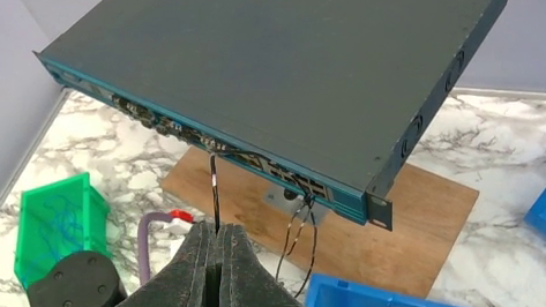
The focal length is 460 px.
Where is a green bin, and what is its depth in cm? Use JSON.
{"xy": [65, 212], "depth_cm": 77.6}
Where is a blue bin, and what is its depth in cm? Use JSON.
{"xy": [331, 296], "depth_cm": 51.9}
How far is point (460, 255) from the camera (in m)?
0.60
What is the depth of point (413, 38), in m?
0.39
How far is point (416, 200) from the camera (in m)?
0.65
